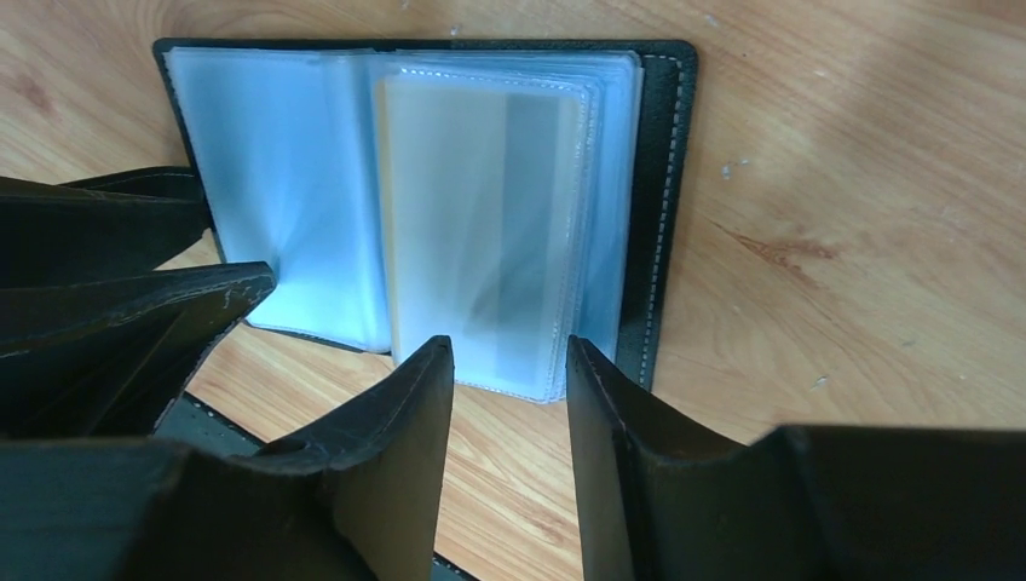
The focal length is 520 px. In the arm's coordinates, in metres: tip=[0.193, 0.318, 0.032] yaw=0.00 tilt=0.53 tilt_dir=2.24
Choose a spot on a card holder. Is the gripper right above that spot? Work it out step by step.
Card holder: at (428, 174)
Spot straight below the gripper: (496, 337)
Gap right in the image ≈ -0.018 m
Gap up in the image ≈ 0.048 m
Image right, in the arm's axes = (cos(yaw), sin(yaw)) = (cos(0.00), sin(0.00)) = (1.000, 0.000)
Image up, in the arm's axes = (-sin(yaw), cos(yaw)) = (0.000, 1.000)
Move = gap right × image right + gap up × image up = -0.018 × (1.000, 0.000) + 0.048 × (0.000, 1.000) = (-0.018, 0.048) m
Target = tip + move = (0.193, 0.318) + (-0.018, 0.048) = (0.175, 0.366) m
Length of the move = √((-0.018)² + 0.048²) = 0.051 m
Lined up (within 0.02 m)? 0.051 ≥ 0.02, so no
